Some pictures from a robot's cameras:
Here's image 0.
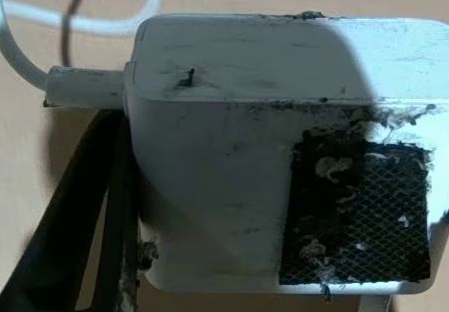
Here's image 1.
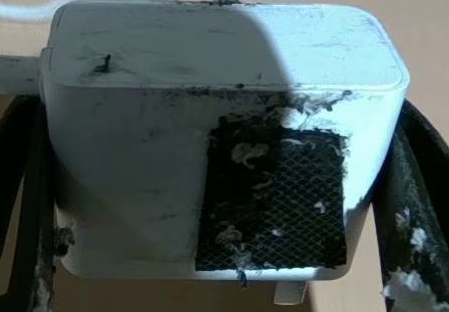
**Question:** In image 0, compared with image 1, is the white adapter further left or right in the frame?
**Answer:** right

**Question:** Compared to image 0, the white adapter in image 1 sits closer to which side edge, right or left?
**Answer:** left

